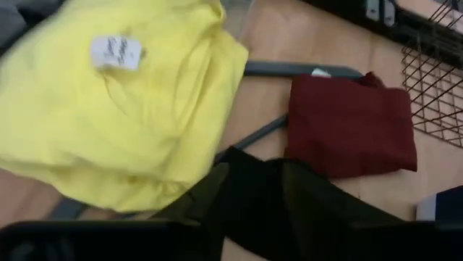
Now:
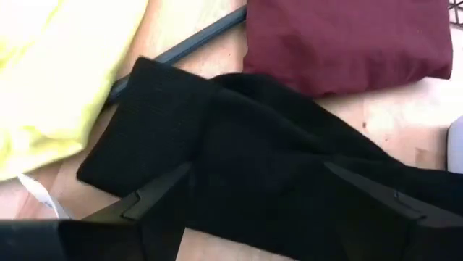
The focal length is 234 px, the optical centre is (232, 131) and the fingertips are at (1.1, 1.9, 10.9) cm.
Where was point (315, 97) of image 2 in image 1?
[328, 177]
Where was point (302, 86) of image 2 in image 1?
[320, 169]
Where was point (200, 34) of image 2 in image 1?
[260, 132]
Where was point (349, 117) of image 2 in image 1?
[350, 191]
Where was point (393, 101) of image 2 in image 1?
[380, 184]
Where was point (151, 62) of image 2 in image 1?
[235, 149]
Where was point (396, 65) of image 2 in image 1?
[379, 160]
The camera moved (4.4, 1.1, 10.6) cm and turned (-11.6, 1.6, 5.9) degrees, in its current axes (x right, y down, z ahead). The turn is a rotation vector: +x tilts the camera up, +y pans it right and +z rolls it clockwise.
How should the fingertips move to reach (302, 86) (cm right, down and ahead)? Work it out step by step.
Same point in image 1: (320, 169)
Lens distortion: small
Corrected for the turn = (320, 169) rotated by (11.6, -1.6, -5.9) degrees = (313, 113)
Parallax in y = 113 - 86 = 27 px
Pixels from centre = 113 - 131 = -18 px
Depth = (focal length · move down - pixels from centre · move ahead) / parallax = (234 · 1.1 - (-18) · 10.6) / 27 = (257.4 - (-190.8)) / 27 = 448.2 / 27 = 16.6 cm
Right of the camera = (x - centre x) · depth / focal length = (302 - 232) · 16.6 / 234 = 5.0 cm
Down from the camera = (y - centre y) · depth / focal length = (86 - 131) · 16.6 / 234 = -3.2 cm
From the fingertips = (right, down, depth) - fingertips = (5.0, -3.2, 16.6) - (1.1, 1.9, 10.9) = (3.9, -5.1, 5.7) cm
Between the fingers? no
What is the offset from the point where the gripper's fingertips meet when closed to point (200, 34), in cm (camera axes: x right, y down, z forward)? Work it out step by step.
Same point in image 1: (260, 132)
Lens distortion: small
Corrected for the turn = (260, 132) rotated by (11.6, -1.6, -5.9) degrees = (251, 82)
Parallax in x = 251 - 200 = 51 px
Pixels from centre = 251 - 232 = 19 px
Depth = (focal length · move right - pixels from centre · move ahead) / parallax = (234 · 4.4 - 19 · 10.6) / 51 = (1029.6 - 201.4) / 51 = 828.2 / 51 = 16.2 cm
Right of the camera = (x - centre x) · depth / focal length = (200 - 232) · 16.2 / 234 = -2.2 cm
Down from the camera = (y - centre y) · depth / focal length = (34 - 131) · 16.2 / 234 = -6.7 cm
From the fingertips = (right, down, depth) - fingertips = (-2.2, -6.7, 16.2) - (1.1, 1.9, 10.9) = (-3.3, -8.6, 5.3) cm
Between the fingers? no
